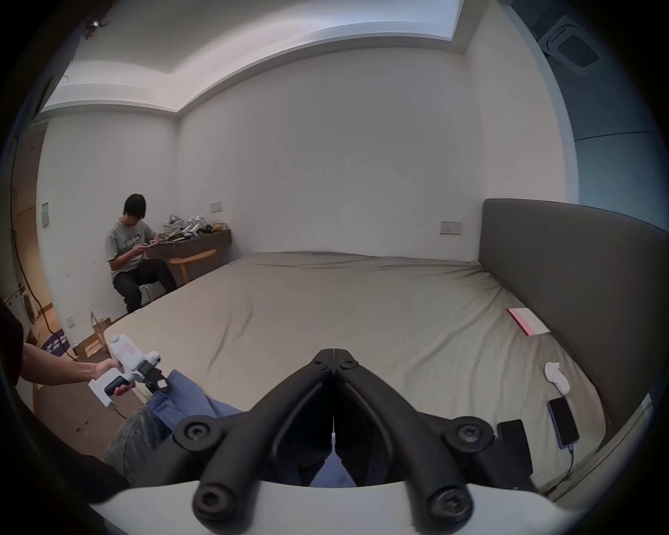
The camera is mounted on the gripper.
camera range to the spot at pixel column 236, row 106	139 cm
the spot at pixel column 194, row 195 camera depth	184 cm
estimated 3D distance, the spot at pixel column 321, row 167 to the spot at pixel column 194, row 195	159 cm
